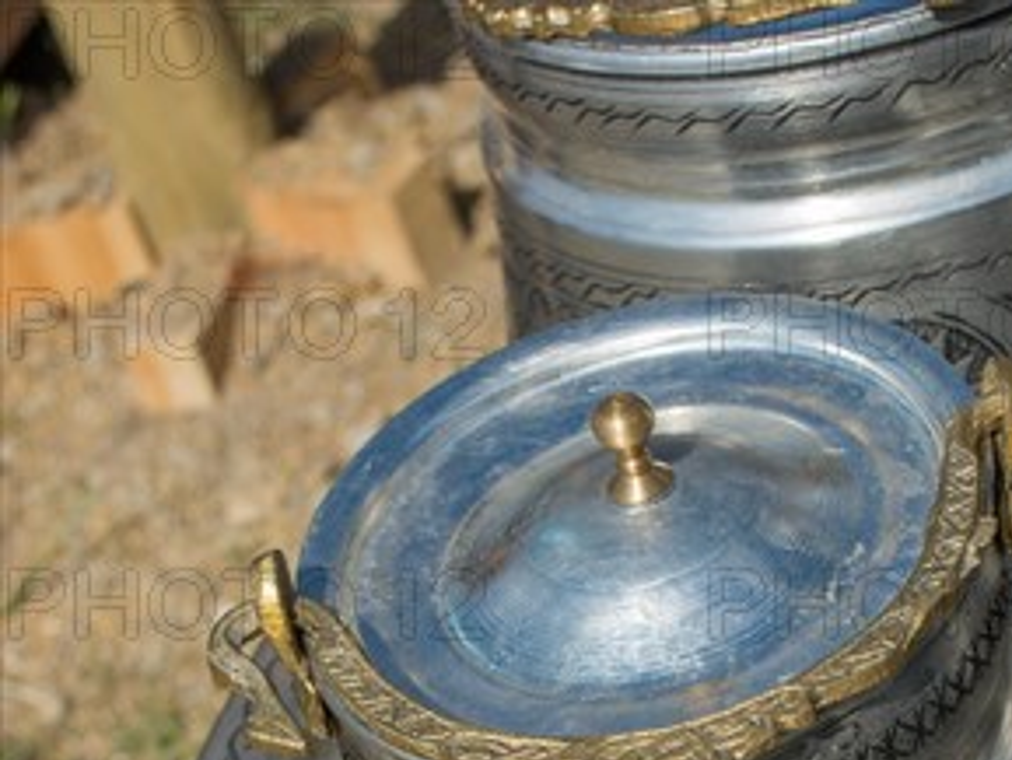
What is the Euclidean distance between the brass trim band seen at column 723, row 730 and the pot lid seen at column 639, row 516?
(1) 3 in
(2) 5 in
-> (1)
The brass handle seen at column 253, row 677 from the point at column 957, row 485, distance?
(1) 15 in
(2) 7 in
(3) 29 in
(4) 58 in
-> (2)
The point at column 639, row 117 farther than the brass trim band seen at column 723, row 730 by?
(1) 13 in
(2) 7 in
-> (2)
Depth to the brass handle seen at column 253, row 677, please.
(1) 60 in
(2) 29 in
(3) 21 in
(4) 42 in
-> (4)
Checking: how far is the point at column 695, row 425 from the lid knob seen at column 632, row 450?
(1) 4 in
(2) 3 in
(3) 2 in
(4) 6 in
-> (3)
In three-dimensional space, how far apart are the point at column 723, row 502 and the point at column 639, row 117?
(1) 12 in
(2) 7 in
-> (2)
